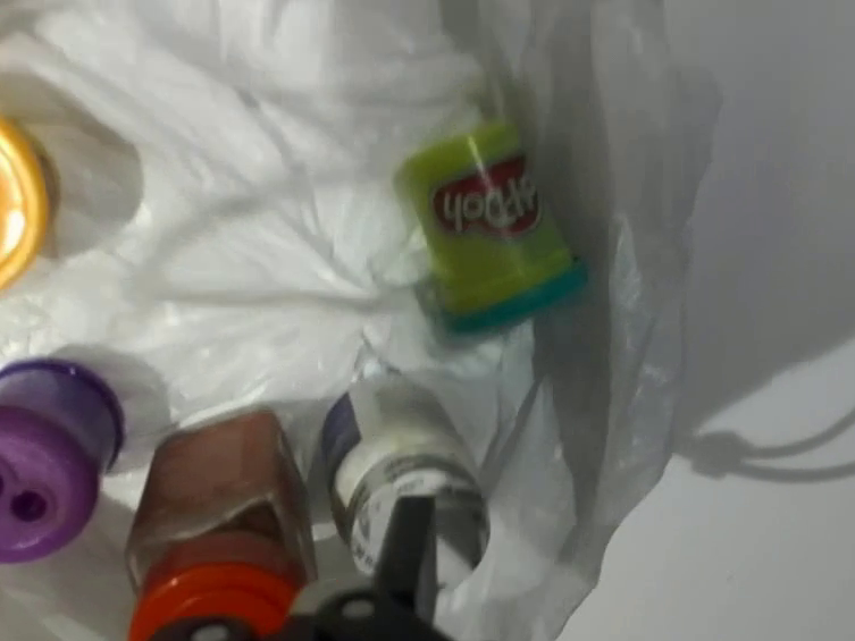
- Planning a pinch grasp on the green tub: how wide is it? Answer in a sentence.
- The physical width of the green tub comes out to 1.5 inches.
- How long is the green tub physically? Answer in a sentence.
- The estimated length of the green tub is 2.3 inches.
- Can you measure the green tub seen at (491,225) to the purple container seen at (6,481)? Answer in a sentence.
- The segment joining the green tub and the purple container has a length of 5.9 inches.
